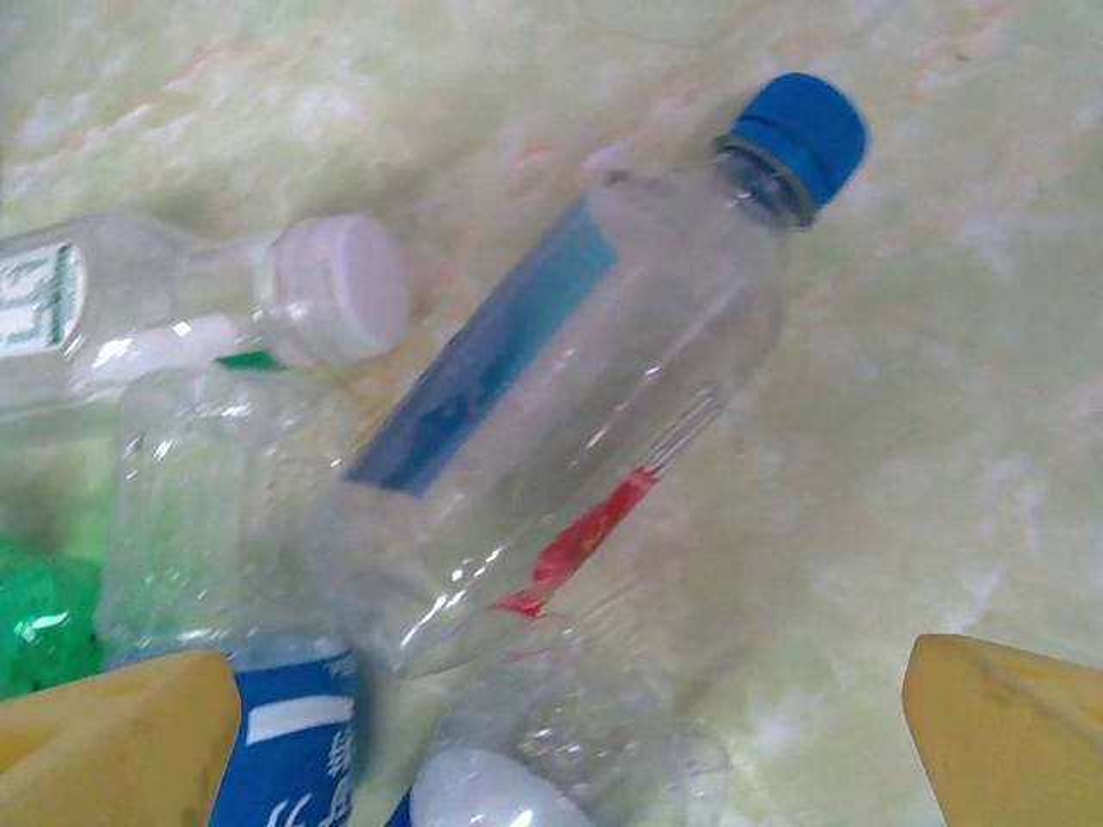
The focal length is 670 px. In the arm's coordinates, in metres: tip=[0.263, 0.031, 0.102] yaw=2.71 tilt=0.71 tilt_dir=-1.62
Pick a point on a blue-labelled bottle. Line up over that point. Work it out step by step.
Blue-labelled bottle: pixel (638, 317)
Going straight down, the gripper lands at: (673, 619)
Offset right in the picture ≈ 0.006 m (measured parallel to the ground, though from here the point appears left of the landing spot)
Offset up in the picture ≈ 0.064 m
Picture right, in the arm's axes = (cos(yaw), sin(yaw)) = (cos(2.71), sin(2.71)) = (-0.908, 0.418)
Picture up, in the arm's axes = (-sin(yaw), cos(yaw)) = (-0.418, -0.908)
Move = offset right × picture right + offset up × picture up = 0.006 × (-0.908, 0.418) + 0.064 × (-0.418, -0.908) = (-0.032, -0.056) m
New position = tip + move = (0.263, 0.031) + (-0.032, -0.056) = (0.231, -0.025) m
Length of the move = √((-0.032)² + (-0.056)²) = 0.064 m
Lined up already (within 0.02 m)? 0.064 ≥ 0.02, so no
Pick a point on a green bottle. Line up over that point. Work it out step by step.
Green bottle: pixel (47, 593)
Going straight down, the gripper lands at: (673, 619)
Offset right in the picture ≈ -0.163 m
Offset up in the picture ≈ 0.011 m
Picture right, in the arm's axes = (cos(yaw), sin(yaw)) = (cos(2.71), sin(2.71)) = (-0.908, 0.418)
Picture up, in the arm's axes = (-sin(yaw), cos(yaw)) = (-0.418, -0.908)
Move = offset right × picture right + offset up × picture up = -0.163 × (-0.908, 0.418) + 0.011 × (-0.418, -0.908) = (0.143, -0.078) m
New position = tip + move = (0.263, 0.031) + (0.143, -0.078) = (0.406, -0.047) m
Length of the move = √(0.143² + (-0.078)²) = 0.163 m
Lined up already (within 0.02 m)? 0.163 ≥ 0.02, so no
